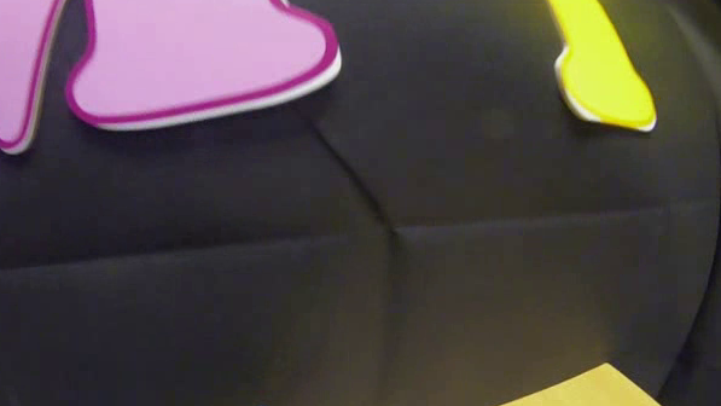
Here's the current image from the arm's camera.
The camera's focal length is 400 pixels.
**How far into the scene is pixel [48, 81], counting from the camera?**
16.2 cm.

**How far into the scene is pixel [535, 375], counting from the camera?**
32.9 cm.

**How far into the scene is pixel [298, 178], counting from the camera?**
21.4 cm.

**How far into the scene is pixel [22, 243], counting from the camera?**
17.4 cm.

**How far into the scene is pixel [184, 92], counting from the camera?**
18.5 cm.

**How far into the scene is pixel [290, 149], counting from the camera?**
20.8 cm.

